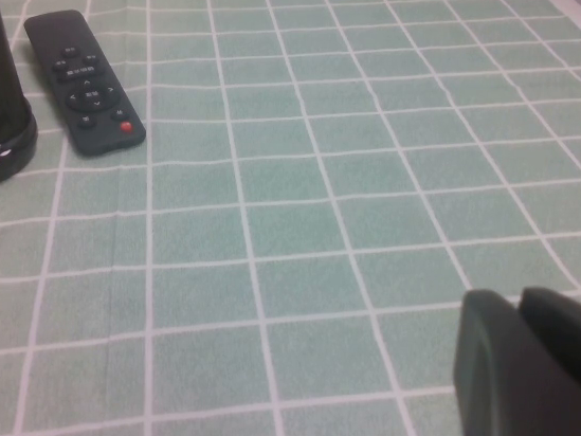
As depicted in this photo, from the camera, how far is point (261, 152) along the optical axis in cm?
38.4

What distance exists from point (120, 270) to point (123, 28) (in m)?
0.26

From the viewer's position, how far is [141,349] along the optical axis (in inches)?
10.81

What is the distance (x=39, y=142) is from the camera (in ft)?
1.25

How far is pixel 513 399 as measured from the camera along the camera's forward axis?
0.266 ft

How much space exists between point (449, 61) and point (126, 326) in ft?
1.04

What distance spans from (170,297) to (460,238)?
0.15 meters

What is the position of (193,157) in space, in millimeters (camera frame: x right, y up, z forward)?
(-58, 36, 378)

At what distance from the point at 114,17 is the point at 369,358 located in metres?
0.36

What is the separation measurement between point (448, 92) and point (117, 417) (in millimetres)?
312

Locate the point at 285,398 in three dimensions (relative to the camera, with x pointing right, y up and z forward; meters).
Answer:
(-0.002, -0.073, 0.261)

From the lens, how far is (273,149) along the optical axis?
0.39m

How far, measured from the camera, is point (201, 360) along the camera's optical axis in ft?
0.89

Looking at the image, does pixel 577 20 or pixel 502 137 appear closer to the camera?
pixel 502 137

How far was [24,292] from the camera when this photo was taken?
0.966 ft

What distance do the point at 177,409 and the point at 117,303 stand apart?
63mm

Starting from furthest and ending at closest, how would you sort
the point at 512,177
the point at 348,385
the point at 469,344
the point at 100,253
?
the point at 512,177, the point at 100,253, the point at 348,385, the point at 469,344

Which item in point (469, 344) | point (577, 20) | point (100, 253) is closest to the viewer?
point (469, 344)

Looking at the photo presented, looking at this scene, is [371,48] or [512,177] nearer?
[512,177]

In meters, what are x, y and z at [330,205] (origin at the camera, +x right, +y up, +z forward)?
(0.022, 0.007, 0.352)

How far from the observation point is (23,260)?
0.31 metres

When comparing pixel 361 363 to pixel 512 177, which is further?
pixel 512 177

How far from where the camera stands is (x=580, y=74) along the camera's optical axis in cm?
47.5
